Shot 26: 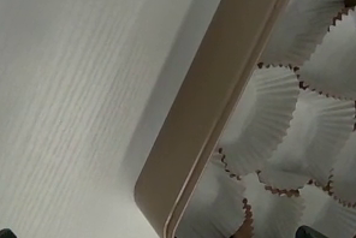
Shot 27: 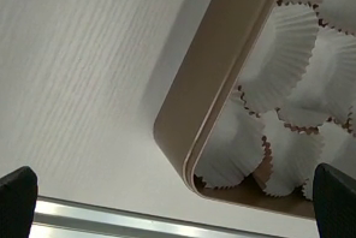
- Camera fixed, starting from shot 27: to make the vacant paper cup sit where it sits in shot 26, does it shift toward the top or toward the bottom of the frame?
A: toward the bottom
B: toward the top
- A: toward the bottom
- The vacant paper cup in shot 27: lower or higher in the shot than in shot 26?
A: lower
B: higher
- B: higher
